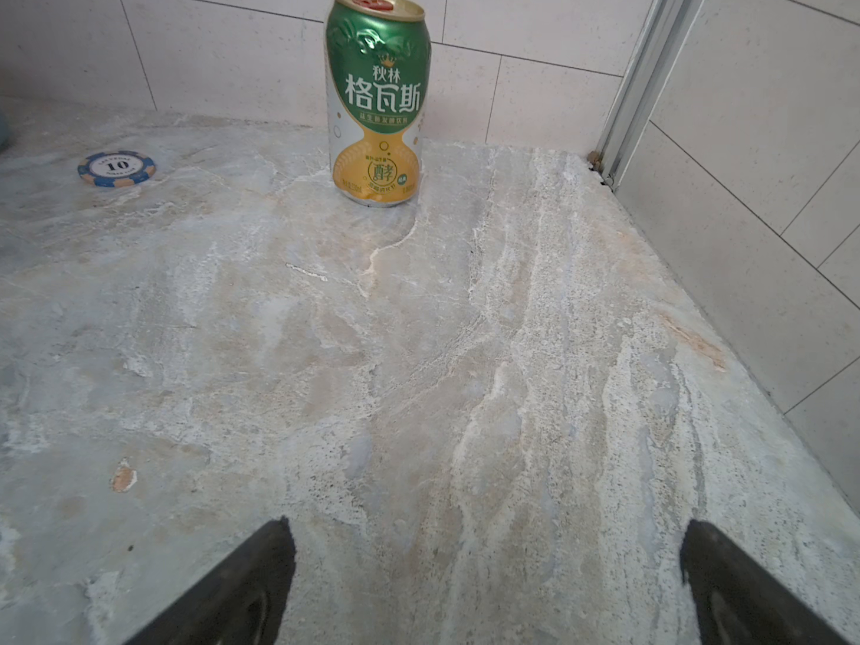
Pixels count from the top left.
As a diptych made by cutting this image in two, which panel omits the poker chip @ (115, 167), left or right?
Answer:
Right
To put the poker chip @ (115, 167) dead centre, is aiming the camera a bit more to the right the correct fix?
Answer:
No
